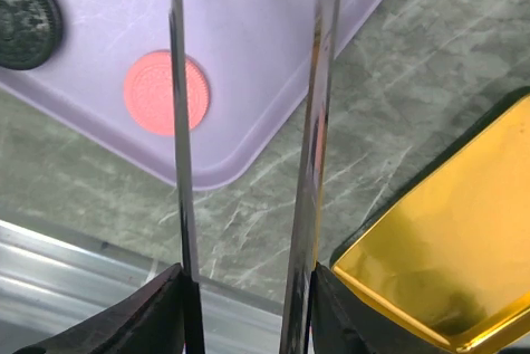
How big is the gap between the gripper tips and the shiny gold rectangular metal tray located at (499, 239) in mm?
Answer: 234 mm
